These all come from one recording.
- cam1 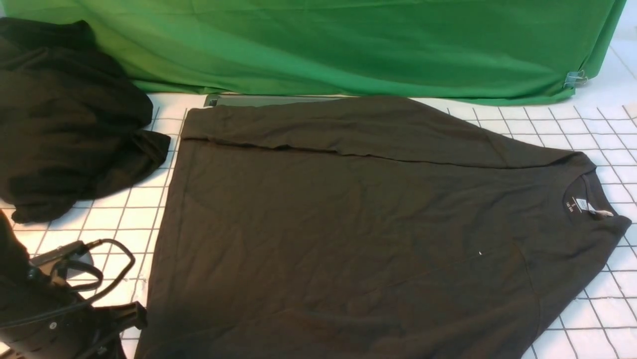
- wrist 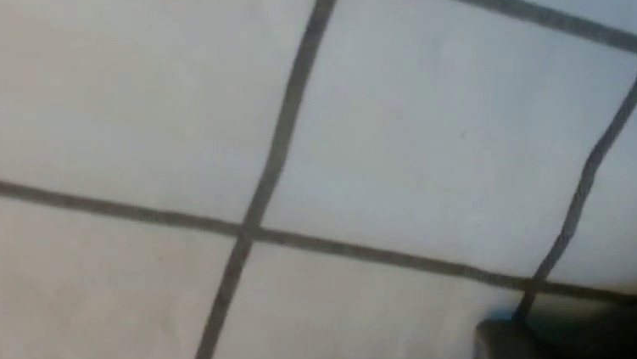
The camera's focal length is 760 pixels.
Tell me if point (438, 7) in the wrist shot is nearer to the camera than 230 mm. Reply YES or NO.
YES.
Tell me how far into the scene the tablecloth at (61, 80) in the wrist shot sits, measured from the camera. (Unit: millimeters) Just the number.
95
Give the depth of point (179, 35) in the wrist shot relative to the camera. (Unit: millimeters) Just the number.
96
